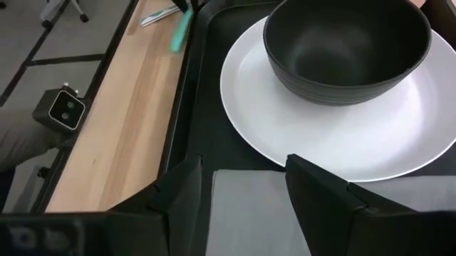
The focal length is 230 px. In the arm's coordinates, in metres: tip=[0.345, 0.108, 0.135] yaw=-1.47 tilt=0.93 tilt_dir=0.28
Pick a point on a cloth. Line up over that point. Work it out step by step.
Cloth: pixel (249, 214)
Going straight down, the gripper lands at: (270, 216)
Error right in the picture ≈ -0.019 m
Error up in the picture ≈ 0.002 m
Picture right, in the arm's axes = (cos(yaw), sin(yaw)) = (cos(-1.47), sin(-1.47)) = (0.101, -0.995)
Picture up, in the arm's axes = (-sin(yaw), cos(yaw)) = (0.995, 0.101)
Move = error right · picture right + error up · picture up = -0.019 · (0.101, -0.995) + 0.002 · (0.995, 0.101) = (0.000, 0.019) m
New position = tip + move = (0.345, 0.108) + (0.000, 0.019) = (0.345, 0.127) m
Distance to move = √(0.000² + 0.019²) = 0.019 m
Already lined up (within 0.02 m)? 0.019 < 0.02, so yes
